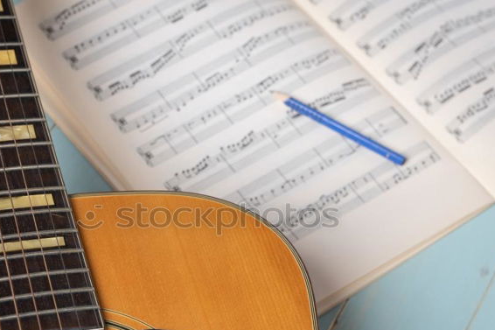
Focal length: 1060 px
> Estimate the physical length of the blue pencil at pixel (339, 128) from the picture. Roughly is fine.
Roughly 9 cm.
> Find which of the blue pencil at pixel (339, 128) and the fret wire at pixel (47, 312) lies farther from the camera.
The farther one is the blue pencil.
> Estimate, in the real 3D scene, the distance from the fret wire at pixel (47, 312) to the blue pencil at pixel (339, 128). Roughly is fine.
Roughly 23 cm in a straight line.
